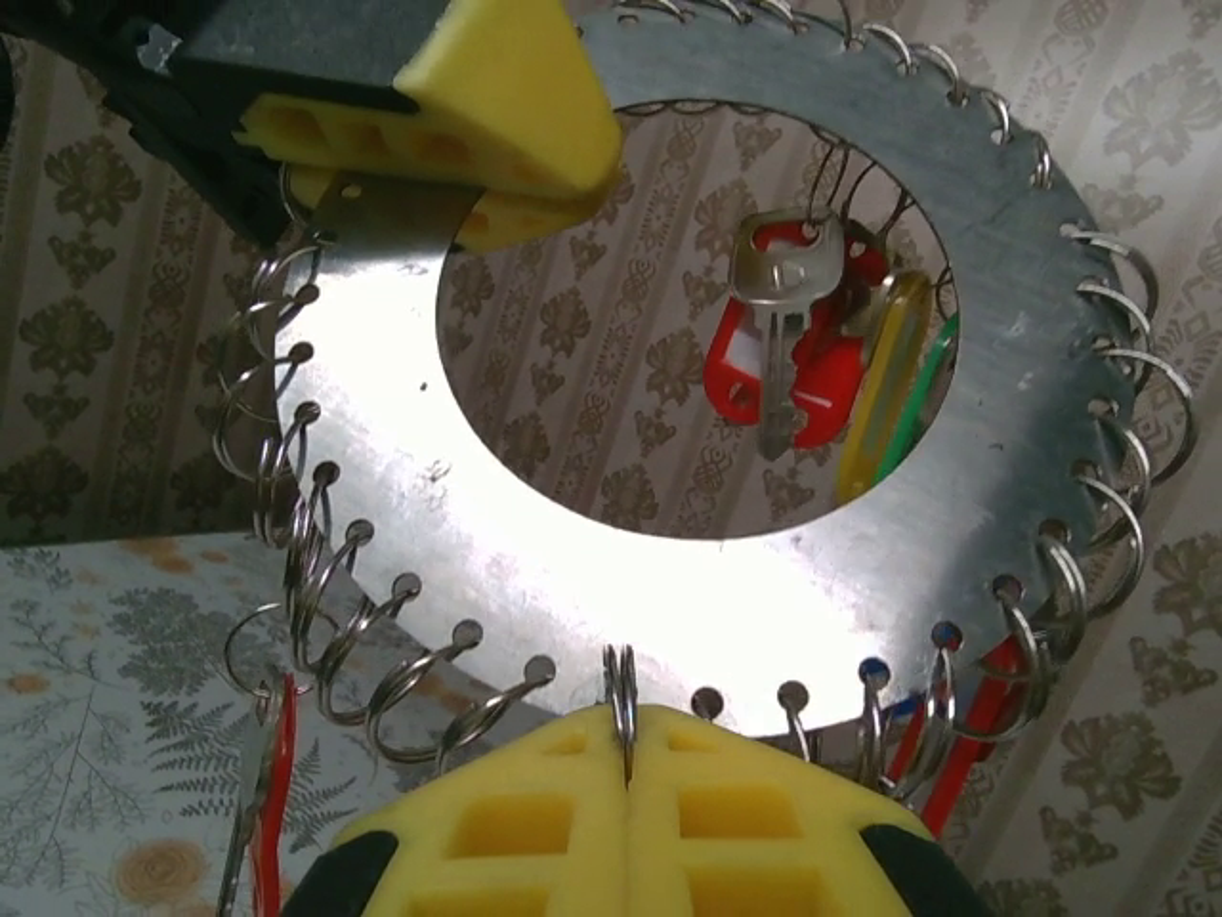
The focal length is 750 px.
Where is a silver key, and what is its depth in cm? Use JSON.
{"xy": [778, 277], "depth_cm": 15.5}
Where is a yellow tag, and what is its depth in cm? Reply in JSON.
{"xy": [909, 304], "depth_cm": 13.6}
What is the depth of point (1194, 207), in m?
0.48
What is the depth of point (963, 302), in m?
0.12
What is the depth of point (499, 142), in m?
0.12
